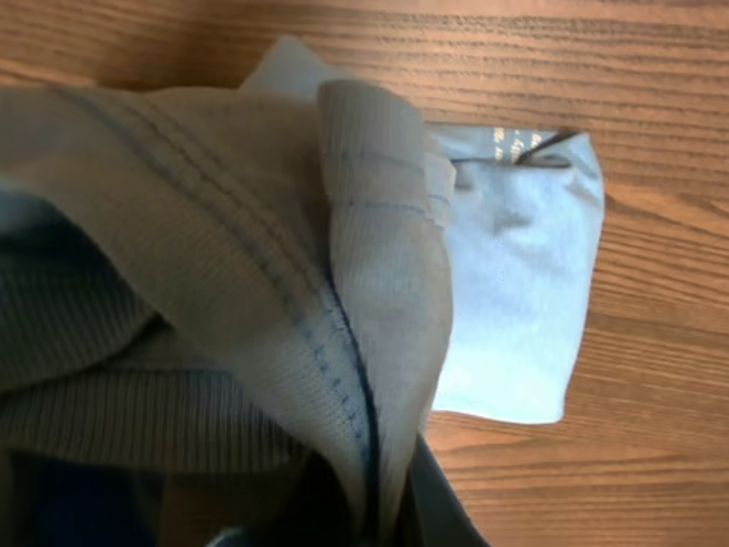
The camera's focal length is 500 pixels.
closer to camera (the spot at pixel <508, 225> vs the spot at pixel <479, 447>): The spot at pixel <508, 225>
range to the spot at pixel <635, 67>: 22.8cm
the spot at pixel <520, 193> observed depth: 22.0cm
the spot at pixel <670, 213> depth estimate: 25.6cm
